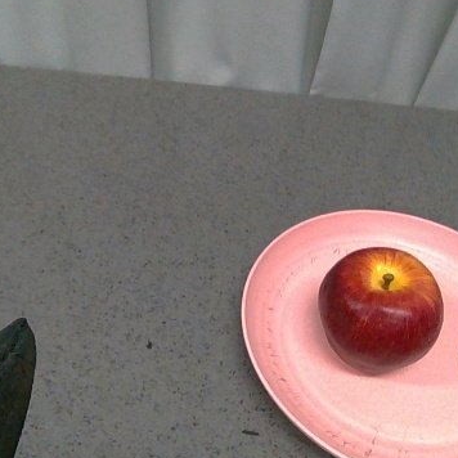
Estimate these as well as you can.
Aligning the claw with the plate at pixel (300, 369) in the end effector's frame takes 63 mm to the right and 189 mm down.
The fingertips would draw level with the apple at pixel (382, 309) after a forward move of 172 mm.
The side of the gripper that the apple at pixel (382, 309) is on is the right.
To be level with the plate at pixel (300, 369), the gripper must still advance 187 mm.
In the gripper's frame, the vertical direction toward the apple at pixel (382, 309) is down.
